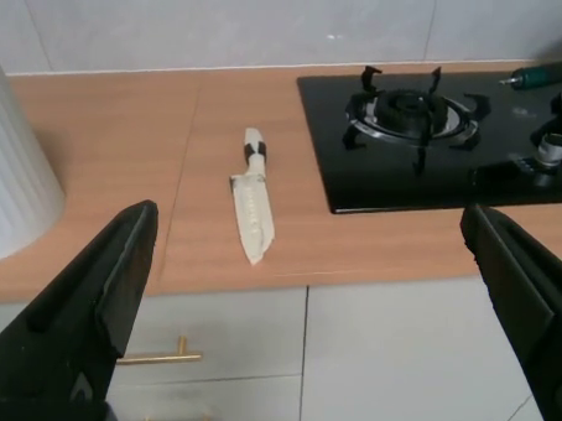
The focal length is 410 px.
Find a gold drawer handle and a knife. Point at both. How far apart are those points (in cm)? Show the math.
Gold drawer handle: pixel (181, 357), depth ≈ 48.9 cm
Knife: pixel (248, 185), depth ≈ 50.1 cm
Offset in the image plane ≈ 22.5 cm
Depth offset = 50.1 − 48.9 = 1.2 cm
Distance = √(offset in the image plane² + depth offset²) = √(22.5² + 1.2²) = 22.5 cm
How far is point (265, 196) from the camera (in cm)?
48.6
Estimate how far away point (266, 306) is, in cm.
44.4
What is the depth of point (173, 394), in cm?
59.5
